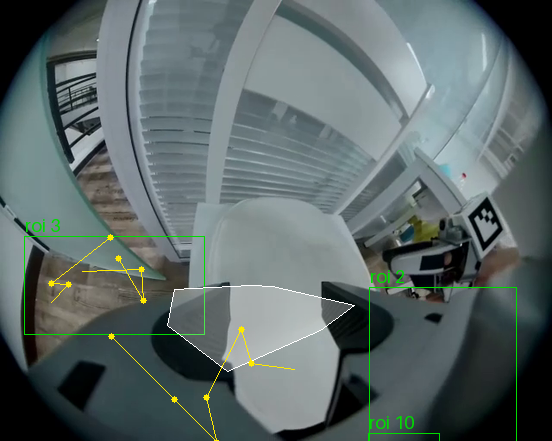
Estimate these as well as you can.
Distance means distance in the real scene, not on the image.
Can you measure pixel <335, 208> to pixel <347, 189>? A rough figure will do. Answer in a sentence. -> The actual distance between pixel <335, 208> and pixel <347, 189> is close to 66 mm.
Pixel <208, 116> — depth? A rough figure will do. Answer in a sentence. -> From where the picture was taken, pixel <208, 116> is about 147 mm away.
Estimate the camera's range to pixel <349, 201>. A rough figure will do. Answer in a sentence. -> The depth of pixel <349, 201> is 348 mm.
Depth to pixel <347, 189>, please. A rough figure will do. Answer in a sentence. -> The range from the camera to pixel <347, 189> is 343 mm.
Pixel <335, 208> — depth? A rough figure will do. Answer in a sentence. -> Seen from the camera, pixel <335, 208> lies at a depth of 378 mm.
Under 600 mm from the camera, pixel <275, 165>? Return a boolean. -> true
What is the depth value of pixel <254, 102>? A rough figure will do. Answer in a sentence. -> In this image, the depth of pixel <254, 102> is roughly 139 mm.
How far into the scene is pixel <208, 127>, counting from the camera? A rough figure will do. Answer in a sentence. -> From where the picture was taken, pixel <208, 127> is about 160 mm away.
